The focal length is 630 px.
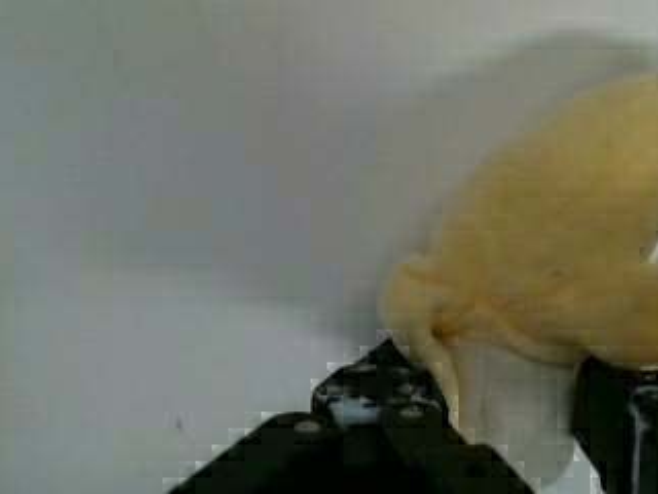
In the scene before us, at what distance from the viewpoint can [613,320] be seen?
15.0cm

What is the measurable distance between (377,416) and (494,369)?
5.6 cm

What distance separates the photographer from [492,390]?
0.513 ft

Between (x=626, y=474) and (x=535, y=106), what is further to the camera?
(x=535, y=106)

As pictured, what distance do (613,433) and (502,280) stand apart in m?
0.04

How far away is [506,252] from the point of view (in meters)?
0.16

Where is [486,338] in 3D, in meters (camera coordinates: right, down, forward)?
(0.039, 0.023, 0.157)

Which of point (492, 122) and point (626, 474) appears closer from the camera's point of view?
point (626, 474)

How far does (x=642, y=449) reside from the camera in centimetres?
12.2

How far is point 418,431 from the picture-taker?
105mm

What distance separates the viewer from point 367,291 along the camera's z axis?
18.3 cm

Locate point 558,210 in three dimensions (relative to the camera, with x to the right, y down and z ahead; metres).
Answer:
(0.058, -0.009, 0.159)

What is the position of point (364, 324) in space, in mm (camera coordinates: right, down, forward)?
(10, 22, 183)

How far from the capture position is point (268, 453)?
9.9cm

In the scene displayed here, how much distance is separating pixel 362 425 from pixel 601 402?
6.3 centimetres

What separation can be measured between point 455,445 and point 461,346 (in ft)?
0.22

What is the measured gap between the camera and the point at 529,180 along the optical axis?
16.2 centimetres

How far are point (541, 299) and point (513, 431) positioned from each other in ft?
0.11

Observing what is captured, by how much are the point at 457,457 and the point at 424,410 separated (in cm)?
2.5

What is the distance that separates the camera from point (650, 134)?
157 millimetres
